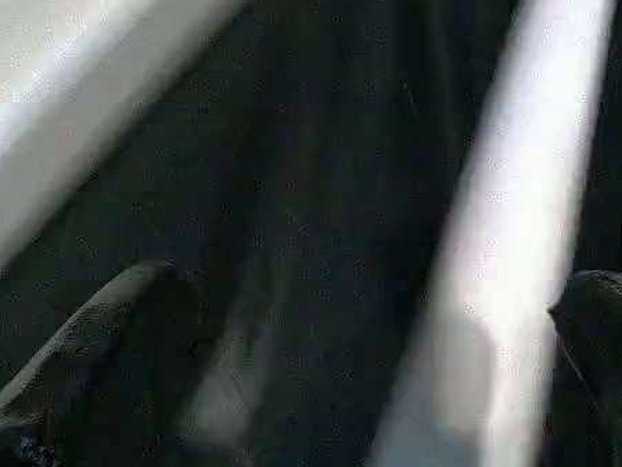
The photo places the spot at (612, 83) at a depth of 7.5 inches.
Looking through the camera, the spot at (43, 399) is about 2.4 inches away.
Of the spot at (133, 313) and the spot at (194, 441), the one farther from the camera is the spot at (194, 441).
